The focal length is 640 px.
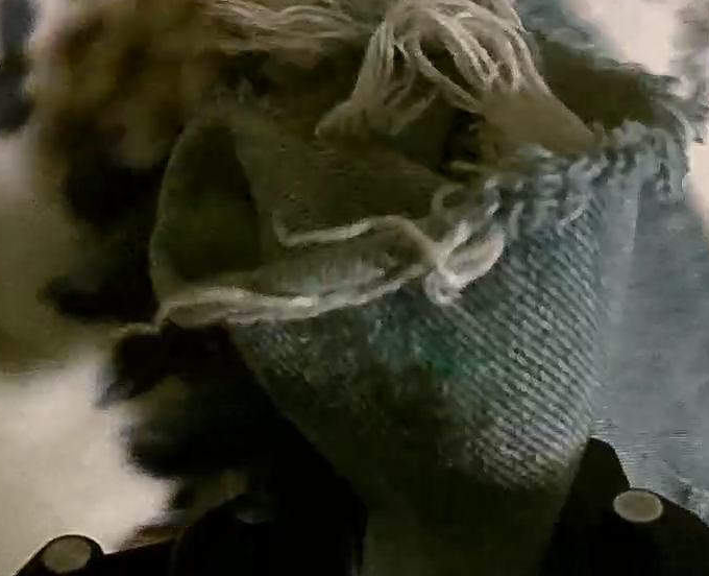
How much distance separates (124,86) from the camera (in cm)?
13.6

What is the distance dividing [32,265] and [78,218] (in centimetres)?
1.5

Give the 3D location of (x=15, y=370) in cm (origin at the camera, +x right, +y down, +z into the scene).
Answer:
(-7.6, 2.0, 12.8)

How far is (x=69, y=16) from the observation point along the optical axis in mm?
125

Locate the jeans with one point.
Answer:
(437, 239)

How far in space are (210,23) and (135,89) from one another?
0.99 inches

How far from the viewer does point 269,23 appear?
0.475 ft

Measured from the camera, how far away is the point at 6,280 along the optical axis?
12.5 centimetres

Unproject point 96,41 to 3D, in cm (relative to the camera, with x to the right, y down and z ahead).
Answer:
(-6.1, -5.4, 13.0)

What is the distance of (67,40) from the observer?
4.96 inches

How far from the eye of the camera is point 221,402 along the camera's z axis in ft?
0.51

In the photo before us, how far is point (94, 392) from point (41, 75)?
0.07m

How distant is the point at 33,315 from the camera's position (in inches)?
5.10

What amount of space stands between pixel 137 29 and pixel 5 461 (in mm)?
104

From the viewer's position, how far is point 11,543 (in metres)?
0.13
